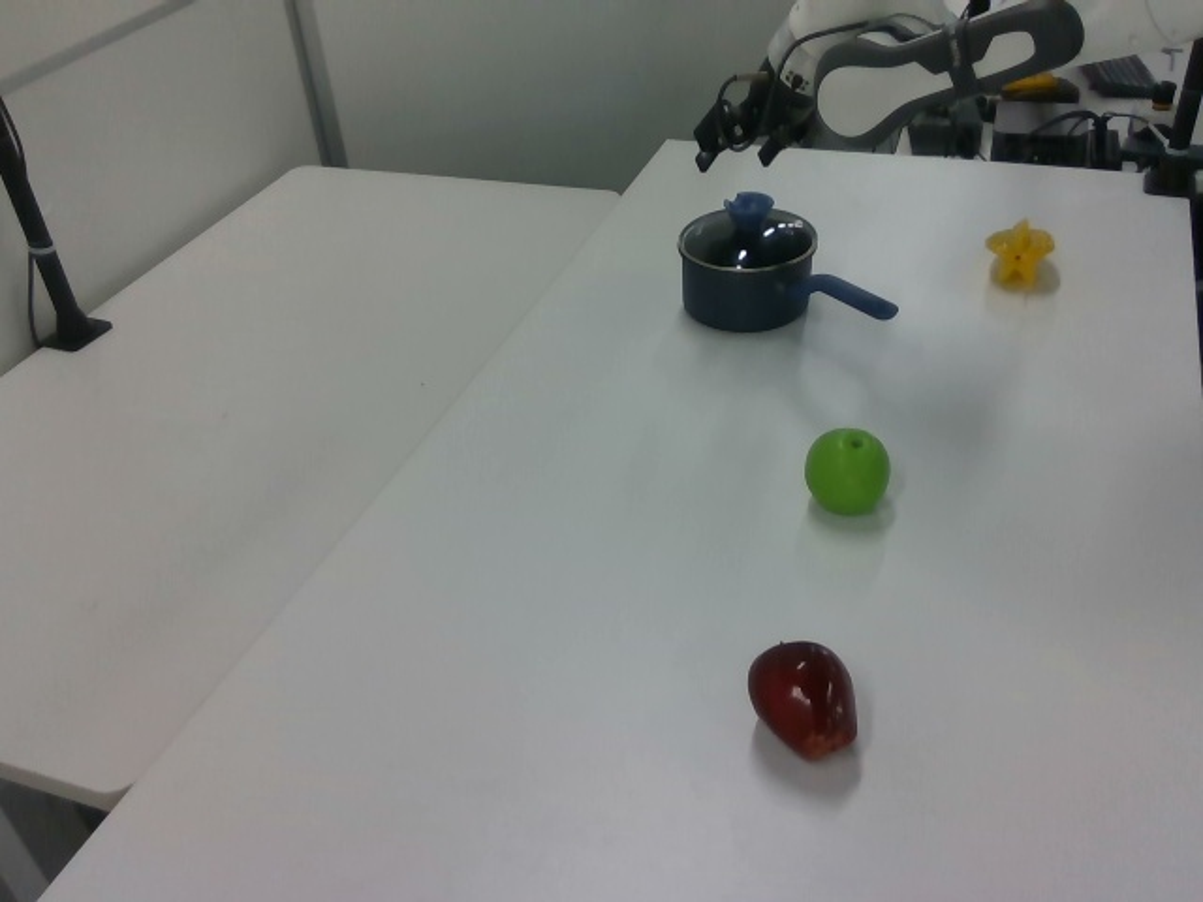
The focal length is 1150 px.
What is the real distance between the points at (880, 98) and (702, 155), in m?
0.315
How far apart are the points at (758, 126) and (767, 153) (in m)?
0.098
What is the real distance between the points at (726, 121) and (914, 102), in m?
0.269
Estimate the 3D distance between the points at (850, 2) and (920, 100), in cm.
14.4
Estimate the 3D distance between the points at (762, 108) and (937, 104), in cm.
26.4
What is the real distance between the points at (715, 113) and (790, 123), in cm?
8.4
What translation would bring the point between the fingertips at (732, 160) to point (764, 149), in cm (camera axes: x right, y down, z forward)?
4.0, -1.7, 1.2
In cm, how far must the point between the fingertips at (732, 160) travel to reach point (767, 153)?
4.6
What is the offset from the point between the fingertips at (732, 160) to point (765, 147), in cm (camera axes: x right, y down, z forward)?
4.2, -1.8, 0.8
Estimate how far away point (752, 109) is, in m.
1.277
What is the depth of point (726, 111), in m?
1.272
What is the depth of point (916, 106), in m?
1.055
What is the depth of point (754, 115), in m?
1.285
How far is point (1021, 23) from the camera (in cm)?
96.7
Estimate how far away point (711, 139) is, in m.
1.298
